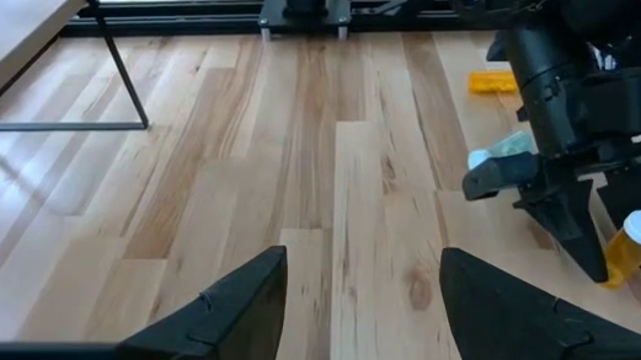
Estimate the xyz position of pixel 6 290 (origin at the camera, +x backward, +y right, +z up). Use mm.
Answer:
(-308, -240, -85)

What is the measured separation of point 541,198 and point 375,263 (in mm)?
128

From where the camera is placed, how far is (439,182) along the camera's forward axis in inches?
14.33

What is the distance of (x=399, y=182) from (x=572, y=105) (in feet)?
0.509

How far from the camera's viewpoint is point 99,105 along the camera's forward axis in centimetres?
47.8

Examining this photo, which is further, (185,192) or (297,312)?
(185,192)

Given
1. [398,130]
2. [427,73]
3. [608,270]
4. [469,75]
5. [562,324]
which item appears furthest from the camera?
[427,73]

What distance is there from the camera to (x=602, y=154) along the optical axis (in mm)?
247

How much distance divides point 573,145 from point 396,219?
0.467 ft

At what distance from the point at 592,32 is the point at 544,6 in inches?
1.33

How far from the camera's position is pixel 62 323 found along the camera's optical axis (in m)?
0.286

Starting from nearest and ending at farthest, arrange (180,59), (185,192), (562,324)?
(562,324), (185,192), (180,59)

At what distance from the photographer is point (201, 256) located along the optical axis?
0.321m

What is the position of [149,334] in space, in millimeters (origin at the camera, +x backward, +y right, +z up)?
(-60, -26, -24)

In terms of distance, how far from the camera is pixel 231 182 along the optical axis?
377 millimetres

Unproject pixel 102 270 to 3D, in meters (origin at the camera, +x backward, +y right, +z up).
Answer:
(-0.316, -0.172, -0.072)

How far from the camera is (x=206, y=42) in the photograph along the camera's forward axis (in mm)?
574

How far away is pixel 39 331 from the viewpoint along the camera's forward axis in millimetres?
283

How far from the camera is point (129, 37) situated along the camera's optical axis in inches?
23.43

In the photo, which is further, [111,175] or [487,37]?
[487,37]

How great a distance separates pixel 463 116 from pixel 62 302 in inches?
16.00

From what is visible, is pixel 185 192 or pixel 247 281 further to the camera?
pixel 185 192

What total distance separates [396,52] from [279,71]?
6.20 inches
